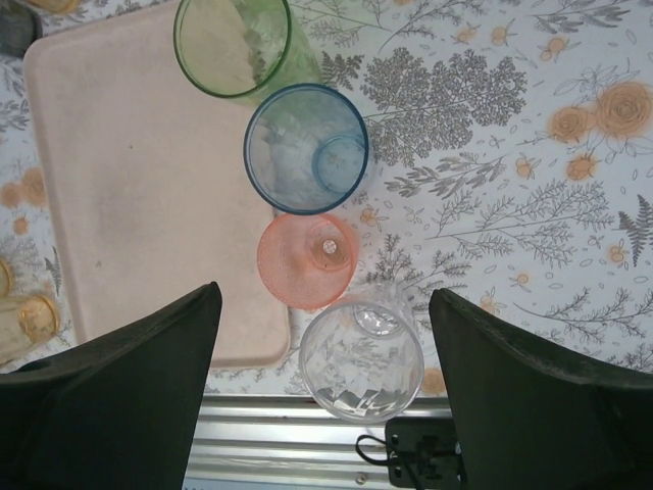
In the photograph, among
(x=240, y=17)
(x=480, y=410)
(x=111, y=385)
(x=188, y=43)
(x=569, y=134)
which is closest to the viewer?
(x=111, y=385)

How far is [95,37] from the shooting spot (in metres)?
0.430

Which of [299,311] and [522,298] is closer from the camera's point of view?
[522,298]

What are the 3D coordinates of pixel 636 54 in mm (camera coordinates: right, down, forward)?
(252, -155, 327)

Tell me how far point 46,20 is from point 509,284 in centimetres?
56.7

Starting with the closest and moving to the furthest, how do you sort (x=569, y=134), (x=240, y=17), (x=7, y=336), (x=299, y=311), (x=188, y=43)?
(x=188, y=43), (x=240, y=17), (x=569, y=134), (x=299, y=311), (x=7, y=336)

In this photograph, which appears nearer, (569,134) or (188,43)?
(188,43)

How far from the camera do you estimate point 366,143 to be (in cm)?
24.7

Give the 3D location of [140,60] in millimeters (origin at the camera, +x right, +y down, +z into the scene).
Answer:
(-200, -194, 422)

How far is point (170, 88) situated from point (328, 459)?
428 mm

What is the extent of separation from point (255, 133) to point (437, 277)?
0.218m

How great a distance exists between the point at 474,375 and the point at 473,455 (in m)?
0.022

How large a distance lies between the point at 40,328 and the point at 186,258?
201 mm

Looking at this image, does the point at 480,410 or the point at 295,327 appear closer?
the point at 480,410

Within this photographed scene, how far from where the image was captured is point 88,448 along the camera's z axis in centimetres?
7.0

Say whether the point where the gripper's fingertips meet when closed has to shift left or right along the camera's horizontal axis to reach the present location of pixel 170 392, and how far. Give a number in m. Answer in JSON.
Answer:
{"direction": "left", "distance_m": 0.040}

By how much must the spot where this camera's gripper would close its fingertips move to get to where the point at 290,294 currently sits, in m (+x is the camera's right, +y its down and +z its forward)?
(-0.030, 0.023, 0.179)

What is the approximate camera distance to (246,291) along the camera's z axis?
0.423 metres

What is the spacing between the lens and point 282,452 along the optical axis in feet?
1.446

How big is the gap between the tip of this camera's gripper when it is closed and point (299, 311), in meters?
0.273

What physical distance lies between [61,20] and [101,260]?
0.270m

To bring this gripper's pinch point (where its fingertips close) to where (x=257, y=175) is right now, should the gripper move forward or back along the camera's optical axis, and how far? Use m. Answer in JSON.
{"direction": "forward", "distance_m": 0.120}

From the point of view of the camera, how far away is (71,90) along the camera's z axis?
1.458 feet

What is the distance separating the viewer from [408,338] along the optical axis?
269 mm

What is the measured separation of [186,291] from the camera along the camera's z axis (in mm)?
441

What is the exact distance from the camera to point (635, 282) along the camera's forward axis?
1.132ft

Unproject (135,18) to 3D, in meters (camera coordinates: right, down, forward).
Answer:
(-0.203, -0.235, 0.417)
